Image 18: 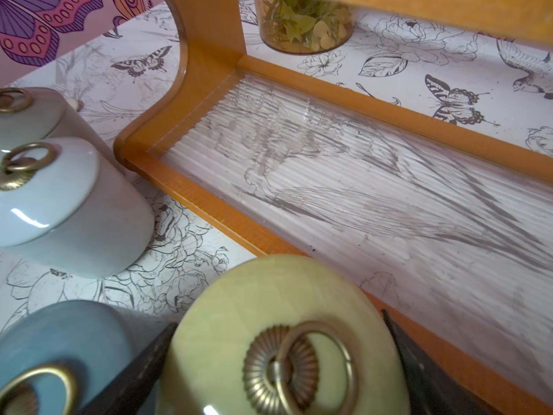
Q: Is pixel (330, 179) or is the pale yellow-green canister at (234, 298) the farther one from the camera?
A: The more distant is pixel (330, 179).
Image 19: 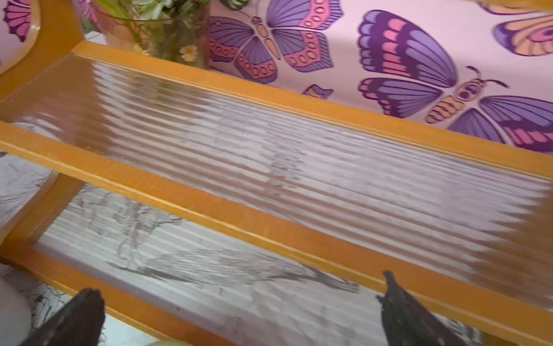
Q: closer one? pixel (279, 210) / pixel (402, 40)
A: That would be pixel (279, 210).
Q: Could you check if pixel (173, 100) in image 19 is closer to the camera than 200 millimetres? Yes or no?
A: no
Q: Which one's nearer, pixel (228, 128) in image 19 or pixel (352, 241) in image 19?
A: Going with pixel (352, 241) in image 19.
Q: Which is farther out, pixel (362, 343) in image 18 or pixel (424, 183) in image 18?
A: Pixel (424, 183) in image 18 is deeper.
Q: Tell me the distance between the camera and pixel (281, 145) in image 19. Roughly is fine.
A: 239 millimetres from the camera.
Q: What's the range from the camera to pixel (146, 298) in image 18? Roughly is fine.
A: It's roughly 183 millimetres from the lens.
